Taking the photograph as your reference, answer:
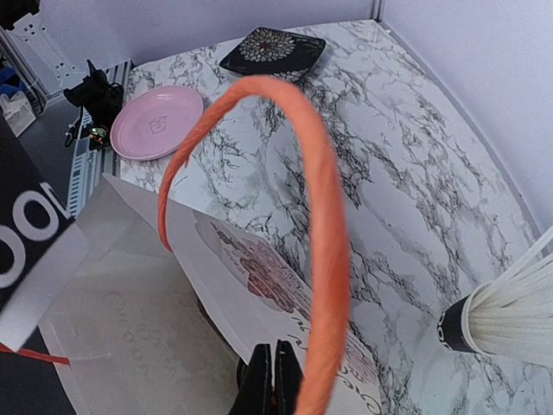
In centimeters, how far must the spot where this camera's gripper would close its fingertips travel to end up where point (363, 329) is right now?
31.8

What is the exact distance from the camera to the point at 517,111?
405mm

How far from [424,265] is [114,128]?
621 millimetres

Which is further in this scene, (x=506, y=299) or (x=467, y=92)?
(x=467, y=92)

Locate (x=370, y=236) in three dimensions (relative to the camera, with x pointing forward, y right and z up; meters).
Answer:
(0.424, 0.149, -0.046)

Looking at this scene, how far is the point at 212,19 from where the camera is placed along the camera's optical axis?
67.2cm

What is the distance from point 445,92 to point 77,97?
0.787m

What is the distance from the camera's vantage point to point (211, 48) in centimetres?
68.5

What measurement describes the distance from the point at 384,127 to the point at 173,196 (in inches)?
15.79

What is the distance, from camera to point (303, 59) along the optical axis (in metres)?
0.609

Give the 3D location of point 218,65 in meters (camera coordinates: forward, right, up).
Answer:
(0.646, -0.121, 0.330)

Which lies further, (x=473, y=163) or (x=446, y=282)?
(x=473, y=163)

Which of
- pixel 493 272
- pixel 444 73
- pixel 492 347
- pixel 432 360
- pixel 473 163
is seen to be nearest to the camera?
pixel 492 347

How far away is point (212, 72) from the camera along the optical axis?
24.94 inches

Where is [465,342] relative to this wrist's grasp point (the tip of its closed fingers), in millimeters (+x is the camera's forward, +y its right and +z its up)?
(167, 219, -103)

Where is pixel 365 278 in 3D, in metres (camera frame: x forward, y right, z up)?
(0.395, 0.135, -0.103)

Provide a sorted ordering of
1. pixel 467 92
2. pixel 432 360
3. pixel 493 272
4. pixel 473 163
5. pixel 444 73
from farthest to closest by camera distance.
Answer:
1. pixel 444 73
2. pixel 467 92
3. pixel 473 163
4. pixel 493 272
5. pixel 432 360

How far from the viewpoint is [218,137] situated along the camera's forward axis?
53.4 centimetres

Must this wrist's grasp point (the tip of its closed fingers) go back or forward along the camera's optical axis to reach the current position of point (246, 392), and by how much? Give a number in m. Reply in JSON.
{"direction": "back", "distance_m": 0.029}

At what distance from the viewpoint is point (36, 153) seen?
575 millimetres

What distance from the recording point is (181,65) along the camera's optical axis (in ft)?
2.166

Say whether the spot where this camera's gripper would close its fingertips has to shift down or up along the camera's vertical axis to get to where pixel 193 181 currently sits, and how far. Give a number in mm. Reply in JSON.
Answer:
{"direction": "up", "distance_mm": 91}

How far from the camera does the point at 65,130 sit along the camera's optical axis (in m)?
0.598

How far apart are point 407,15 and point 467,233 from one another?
23.17 inches

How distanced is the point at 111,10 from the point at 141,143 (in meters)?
0.397

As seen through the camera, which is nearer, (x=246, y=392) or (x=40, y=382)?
(x=246, y=392)

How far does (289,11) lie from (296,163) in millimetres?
502
